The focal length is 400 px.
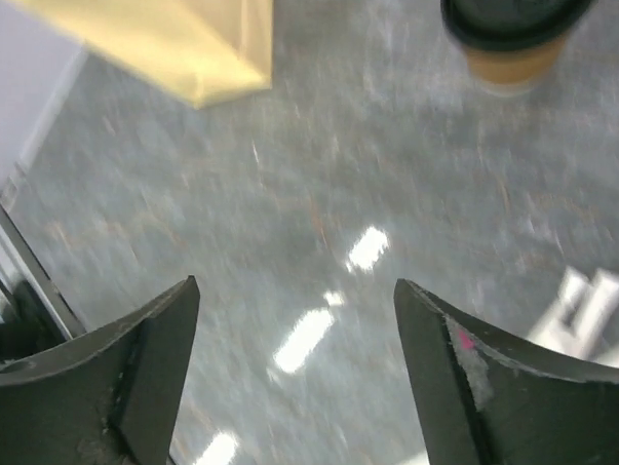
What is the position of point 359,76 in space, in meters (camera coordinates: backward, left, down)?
(-0.388, -0.048, -0.150)

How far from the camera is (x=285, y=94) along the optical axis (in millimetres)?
421

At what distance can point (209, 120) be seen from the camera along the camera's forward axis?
46.2 cm

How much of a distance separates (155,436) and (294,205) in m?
0.308

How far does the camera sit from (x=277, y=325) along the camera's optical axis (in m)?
0.393

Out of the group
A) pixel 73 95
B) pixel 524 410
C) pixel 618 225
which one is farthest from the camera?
pixel 73 95

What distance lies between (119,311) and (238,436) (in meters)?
0.216

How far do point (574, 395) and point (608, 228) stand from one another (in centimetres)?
29.7

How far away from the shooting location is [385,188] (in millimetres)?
364

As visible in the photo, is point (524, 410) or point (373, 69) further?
point (373, 69)

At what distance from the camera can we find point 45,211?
0.581m

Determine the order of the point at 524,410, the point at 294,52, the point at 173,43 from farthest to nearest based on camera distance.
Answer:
the point at 294,52, the point at 173,43, the point at 524,410

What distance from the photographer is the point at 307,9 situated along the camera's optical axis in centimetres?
42.3

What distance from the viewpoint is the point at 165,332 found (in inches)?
4.47

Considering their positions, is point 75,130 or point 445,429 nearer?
point 445,429

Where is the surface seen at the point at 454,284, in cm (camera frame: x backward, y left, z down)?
(-32.9, -11.8, 4.3)

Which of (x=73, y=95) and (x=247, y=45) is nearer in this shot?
(x=247, y=45)

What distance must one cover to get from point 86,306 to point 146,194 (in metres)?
0.171

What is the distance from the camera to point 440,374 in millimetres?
103

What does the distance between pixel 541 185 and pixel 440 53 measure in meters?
0.144

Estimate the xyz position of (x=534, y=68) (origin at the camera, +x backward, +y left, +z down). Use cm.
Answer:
(-28.6, -15.9, -11.6)

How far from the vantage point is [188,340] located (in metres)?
0.136

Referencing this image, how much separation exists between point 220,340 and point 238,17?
324mm
